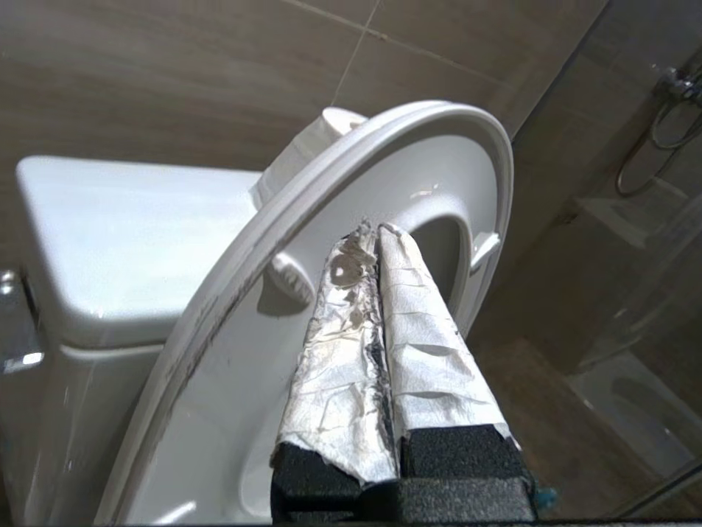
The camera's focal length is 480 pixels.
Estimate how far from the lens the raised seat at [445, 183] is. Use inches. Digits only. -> 12.8
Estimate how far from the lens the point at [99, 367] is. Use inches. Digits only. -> 10.7
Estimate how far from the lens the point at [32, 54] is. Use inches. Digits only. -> 15.2
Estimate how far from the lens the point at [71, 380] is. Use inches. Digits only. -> 10.7
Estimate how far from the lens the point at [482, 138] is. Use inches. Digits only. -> 13.3
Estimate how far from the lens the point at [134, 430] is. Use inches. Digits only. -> 10.9
